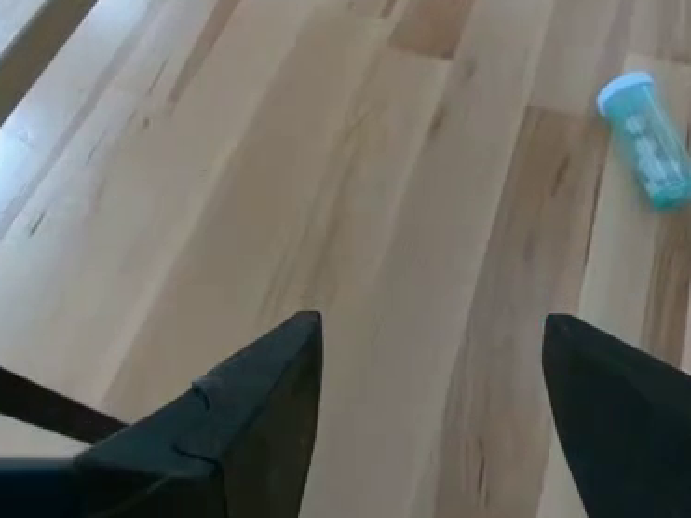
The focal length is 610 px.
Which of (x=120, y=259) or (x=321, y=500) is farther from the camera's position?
(x=120, y=259)

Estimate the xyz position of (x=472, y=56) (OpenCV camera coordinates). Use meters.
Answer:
(0.069, -0.110, 0.320)

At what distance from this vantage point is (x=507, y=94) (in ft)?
1.004

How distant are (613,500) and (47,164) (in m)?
0.315

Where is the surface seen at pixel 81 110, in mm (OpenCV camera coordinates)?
(-142, -80, 334)

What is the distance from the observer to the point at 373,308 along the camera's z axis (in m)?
0.264

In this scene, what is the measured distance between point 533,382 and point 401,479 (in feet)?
0.214

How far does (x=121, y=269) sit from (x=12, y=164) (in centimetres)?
9.4

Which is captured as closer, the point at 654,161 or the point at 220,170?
the point at 654,161

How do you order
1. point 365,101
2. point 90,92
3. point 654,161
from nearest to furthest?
point 654,161 < point 365,101 < point 90,92

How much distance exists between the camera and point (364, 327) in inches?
10.28

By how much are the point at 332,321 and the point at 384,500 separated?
75 mm

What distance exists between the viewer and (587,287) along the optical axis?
0.838 feet

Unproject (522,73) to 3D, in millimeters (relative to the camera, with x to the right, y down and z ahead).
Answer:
(94, -98, 311)

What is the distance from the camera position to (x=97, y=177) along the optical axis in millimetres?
312

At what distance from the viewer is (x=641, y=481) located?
0.241 feet

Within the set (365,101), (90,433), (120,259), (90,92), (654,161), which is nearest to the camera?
(90,433)

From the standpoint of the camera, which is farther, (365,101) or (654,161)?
(365,101)

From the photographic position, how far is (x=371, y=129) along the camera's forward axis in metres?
0.306

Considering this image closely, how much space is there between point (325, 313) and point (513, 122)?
0.445ft

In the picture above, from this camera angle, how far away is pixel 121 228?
0.975ft

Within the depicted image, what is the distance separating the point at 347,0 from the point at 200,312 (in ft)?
0.660

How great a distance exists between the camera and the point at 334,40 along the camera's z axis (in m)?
0.336
